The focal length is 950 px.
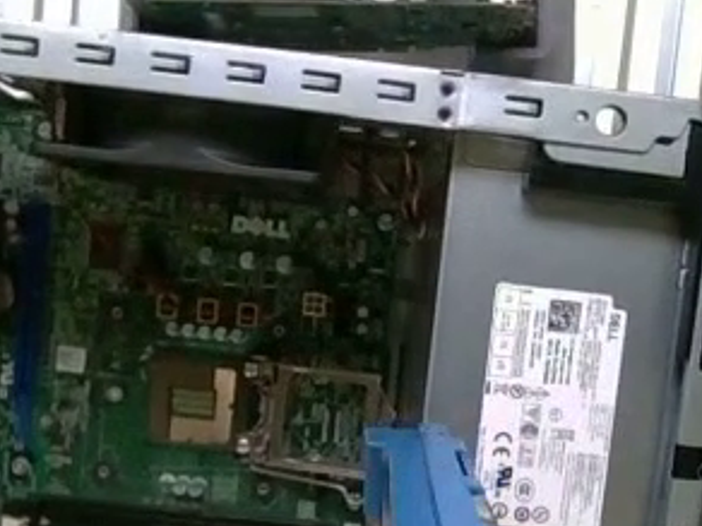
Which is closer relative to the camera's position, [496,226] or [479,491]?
[479,491]

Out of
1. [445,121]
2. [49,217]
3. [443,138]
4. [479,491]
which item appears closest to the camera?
[479,491]

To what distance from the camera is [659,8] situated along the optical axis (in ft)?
1.50

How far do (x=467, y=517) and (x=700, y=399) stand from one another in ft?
0.46

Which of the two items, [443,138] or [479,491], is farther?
[443,138]

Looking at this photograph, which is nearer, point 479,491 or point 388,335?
point 479,491

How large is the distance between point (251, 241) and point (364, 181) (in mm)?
62

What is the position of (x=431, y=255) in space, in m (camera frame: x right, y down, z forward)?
(0.029, -0.002, 0.337)

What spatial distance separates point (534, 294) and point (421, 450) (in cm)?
9.0

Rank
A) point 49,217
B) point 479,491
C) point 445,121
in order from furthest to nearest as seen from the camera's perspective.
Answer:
point 49,217, point 445,121, point 479,491

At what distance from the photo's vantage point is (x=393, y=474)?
0.704 feet

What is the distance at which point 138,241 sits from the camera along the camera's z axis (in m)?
0.44

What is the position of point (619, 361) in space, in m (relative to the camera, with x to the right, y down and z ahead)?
(0.086, 0.031, 0.299)

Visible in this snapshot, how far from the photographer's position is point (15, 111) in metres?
0.44

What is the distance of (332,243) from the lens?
44.0 cm

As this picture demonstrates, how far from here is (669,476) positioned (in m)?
0.29

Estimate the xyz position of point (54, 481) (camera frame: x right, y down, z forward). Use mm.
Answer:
(-139, 102, 438)

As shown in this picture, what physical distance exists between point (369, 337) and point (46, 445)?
6.22 inches

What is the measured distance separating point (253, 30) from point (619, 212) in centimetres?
18.5

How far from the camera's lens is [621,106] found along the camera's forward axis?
28.6 cm

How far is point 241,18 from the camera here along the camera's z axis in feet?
1.30

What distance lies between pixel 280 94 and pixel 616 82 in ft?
0.75

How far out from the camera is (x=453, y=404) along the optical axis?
0.30 metres
